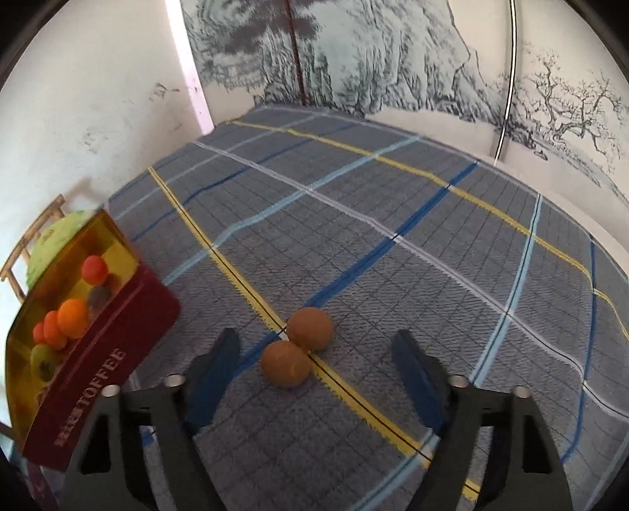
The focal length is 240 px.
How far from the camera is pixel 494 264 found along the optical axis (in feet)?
0.502

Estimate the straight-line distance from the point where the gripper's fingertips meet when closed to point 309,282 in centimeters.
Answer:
4.2

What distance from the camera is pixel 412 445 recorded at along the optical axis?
89mm

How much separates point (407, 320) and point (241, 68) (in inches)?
31.91

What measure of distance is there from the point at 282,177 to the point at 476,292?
0.221 meters

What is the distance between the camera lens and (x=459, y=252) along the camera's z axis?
0.539 ft

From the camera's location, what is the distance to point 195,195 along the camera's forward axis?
0.843 feet

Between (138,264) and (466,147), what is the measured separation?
0.566 meters

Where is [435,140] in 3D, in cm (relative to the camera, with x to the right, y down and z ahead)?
(18.9, -19.7, 30.9)

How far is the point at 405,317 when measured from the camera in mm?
137

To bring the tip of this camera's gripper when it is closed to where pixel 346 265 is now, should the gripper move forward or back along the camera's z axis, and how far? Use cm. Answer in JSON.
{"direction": "forward", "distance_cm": 3.8}

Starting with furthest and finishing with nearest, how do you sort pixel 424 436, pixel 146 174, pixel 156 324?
pixel 146 174 → pixel 156 324 → pixel 424 436

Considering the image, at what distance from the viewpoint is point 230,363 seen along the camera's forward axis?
0.308 ft

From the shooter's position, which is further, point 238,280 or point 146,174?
point 146,174

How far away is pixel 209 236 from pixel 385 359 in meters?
0.176

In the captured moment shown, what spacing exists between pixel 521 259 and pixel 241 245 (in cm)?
24.0

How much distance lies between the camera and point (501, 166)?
0.260 m

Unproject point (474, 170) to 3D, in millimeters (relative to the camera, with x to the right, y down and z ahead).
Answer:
(206, -124, 246)

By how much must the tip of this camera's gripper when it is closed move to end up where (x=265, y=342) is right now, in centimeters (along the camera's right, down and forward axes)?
(-3.1, 0.8, 0.7)

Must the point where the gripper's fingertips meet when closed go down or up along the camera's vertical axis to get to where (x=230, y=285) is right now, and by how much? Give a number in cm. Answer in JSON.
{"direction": "up", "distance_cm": 2.3}

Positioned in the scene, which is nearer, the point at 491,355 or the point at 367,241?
the point at 491,355

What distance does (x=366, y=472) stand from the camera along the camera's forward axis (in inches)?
3.31

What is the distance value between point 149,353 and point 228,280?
8.2 centimetres

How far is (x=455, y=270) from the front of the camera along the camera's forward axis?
0.506 feet

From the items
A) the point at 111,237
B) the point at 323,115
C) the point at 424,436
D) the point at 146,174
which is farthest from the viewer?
the point at 323,115

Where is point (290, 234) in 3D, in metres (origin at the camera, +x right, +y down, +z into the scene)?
(-0.020, -0.026, 0.193)

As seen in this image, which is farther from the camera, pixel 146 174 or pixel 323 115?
pixel 323 115
